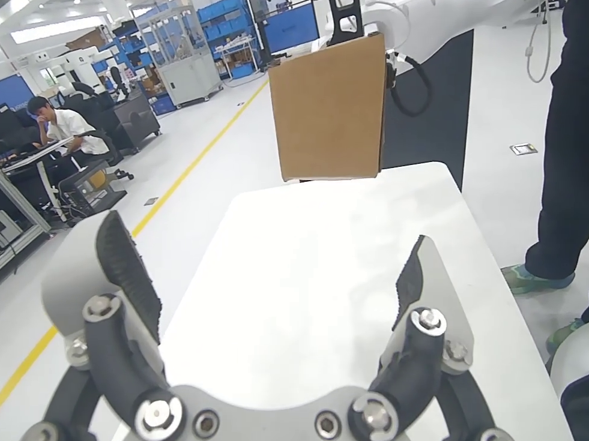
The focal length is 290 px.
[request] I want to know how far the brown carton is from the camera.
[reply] Roughly 20.1 cm.
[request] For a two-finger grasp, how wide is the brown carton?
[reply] Roughly 7.7 cm.
